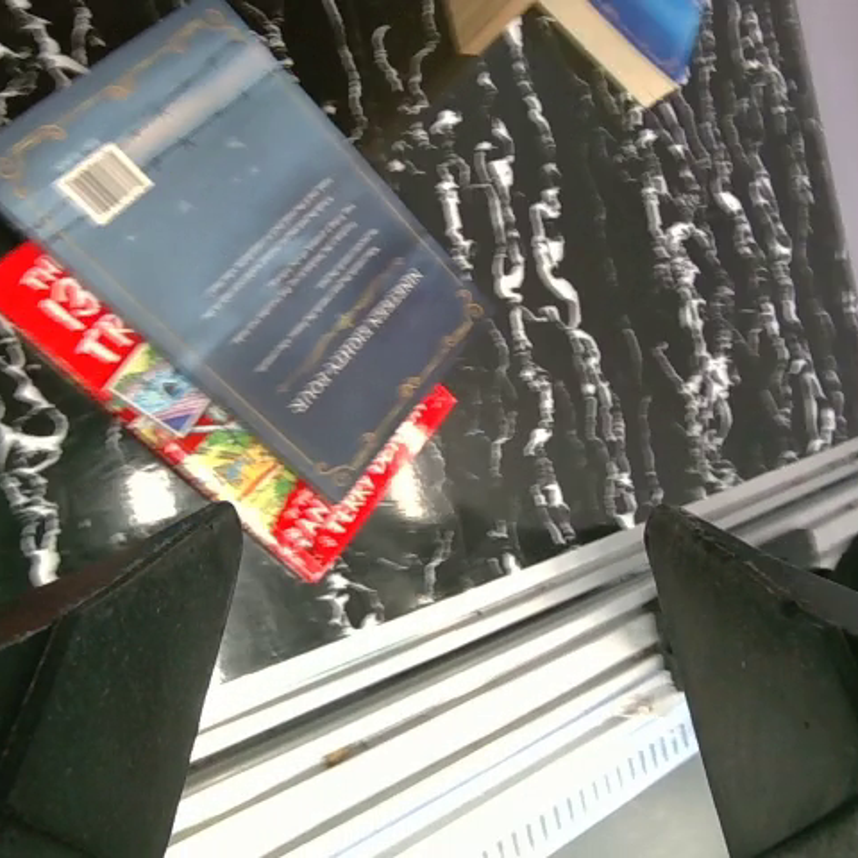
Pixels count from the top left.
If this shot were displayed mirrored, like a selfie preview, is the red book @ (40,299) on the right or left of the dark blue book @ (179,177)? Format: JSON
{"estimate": "right"}

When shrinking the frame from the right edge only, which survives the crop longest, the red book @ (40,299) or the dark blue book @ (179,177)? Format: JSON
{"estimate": "the red book"}

